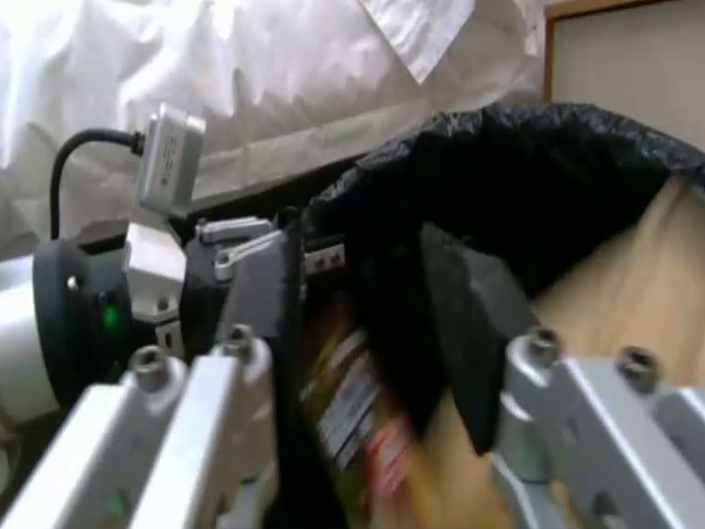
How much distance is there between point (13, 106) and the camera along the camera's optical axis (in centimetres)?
37.3

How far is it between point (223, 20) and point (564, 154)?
1.240ft

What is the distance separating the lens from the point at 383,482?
0.692 ft

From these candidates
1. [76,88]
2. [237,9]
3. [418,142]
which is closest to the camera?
[418,142]

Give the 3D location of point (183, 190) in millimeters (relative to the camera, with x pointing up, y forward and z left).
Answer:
(30, 225, 92)

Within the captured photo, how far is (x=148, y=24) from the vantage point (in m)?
0.429

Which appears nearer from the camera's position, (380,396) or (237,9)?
(380,396)

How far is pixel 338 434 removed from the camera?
0.757ft

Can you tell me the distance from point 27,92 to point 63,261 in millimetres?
258

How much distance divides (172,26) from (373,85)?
241 mm

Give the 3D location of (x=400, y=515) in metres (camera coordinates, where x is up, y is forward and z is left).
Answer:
(-0.088, 0.201, -0.022)

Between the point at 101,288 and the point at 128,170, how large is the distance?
0.856 ft

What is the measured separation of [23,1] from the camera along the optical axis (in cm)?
38.7

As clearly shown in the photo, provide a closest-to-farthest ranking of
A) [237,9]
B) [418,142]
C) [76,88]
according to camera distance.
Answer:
[418,142] < [76,88] < [237,9]

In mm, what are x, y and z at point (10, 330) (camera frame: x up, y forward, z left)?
(-24, 194, 163)

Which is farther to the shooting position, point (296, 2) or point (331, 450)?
point (296, 2)

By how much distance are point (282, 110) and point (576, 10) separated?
0.397 m

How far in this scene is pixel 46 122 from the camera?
0.386 meters

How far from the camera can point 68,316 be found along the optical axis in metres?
0.203

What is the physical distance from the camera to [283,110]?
0.504m

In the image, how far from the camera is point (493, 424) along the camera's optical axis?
9.1 cm

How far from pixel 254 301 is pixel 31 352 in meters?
0.170

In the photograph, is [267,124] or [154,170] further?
[267,124]
